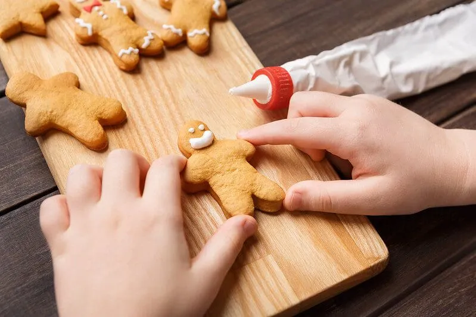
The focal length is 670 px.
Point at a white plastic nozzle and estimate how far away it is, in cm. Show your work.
Pixel: (255, 89)
Edges: (229, 91), (271, 88)
Apparent size = √((271 − 229)² + (91 − 88)²) = 42 px
True size ≈ 2.5 cm
Distance = focal length × true size ÷ apparent size = 670 × 2.5 ÷ 42 = 39.9 cm
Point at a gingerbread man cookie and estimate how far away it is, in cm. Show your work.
Pixel: (64, 108)
Edges: (6, 87), (117, 124)
Apparent size = √((117 − 6)² + (124 − 87)²) = 117 px
True size ≈ 6.6 cm
Distance = focal length × true size ÷ apparent size = 670 × 6.6 ÷ 117 = 37.8 cm
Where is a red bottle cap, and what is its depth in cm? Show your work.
Pixel: (277, 87)
Edges: (275, 66), (277, 109)
Apparent size = √((277 − 275)² + (109 − 66)²) = 43 px
True size ≈ 2.5 cm
Distance = focal length × true size ÷ apparent size = 670 × 2.5 ÷ 43 = 39.0 cm
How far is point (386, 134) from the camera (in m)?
0.366
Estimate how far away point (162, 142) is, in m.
0.385
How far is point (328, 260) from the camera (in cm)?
36.0
